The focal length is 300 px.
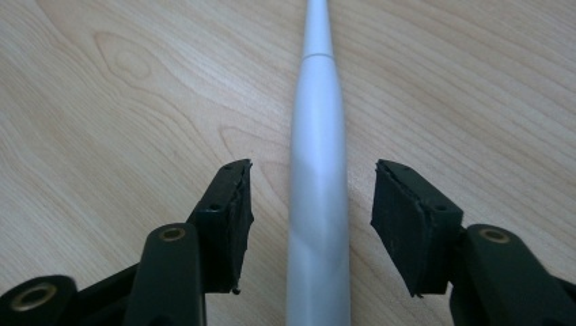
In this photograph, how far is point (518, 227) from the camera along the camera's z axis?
12.8 centimetres

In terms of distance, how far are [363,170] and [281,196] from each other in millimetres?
40

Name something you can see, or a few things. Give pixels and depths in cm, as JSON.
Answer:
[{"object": "toothbrush handle", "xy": [319, 204], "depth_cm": 11.6}]

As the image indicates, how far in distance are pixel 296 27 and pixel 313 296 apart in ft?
0.433

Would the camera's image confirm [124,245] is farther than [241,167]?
Yes

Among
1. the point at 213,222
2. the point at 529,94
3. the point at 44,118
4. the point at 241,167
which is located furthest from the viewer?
the point at 44,118

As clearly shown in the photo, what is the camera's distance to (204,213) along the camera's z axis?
0.071 metres

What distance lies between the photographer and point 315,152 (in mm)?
121

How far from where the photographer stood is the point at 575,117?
0.136 metres

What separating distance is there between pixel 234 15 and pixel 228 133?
69mm

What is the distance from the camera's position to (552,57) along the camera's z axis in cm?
14.3

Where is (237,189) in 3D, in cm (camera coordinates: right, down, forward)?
(-1.4, 0.7, 8.5)

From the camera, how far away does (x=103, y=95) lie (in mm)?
160

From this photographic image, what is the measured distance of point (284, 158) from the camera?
0.144 metres

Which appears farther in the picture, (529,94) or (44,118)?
(44,118)

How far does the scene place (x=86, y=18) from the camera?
17.2 centimetres

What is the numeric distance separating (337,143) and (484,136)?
73 millimetres

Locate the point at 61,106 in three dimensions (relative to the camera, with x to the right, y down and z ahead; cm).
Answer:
(-12.4, -3.2, 16.1)
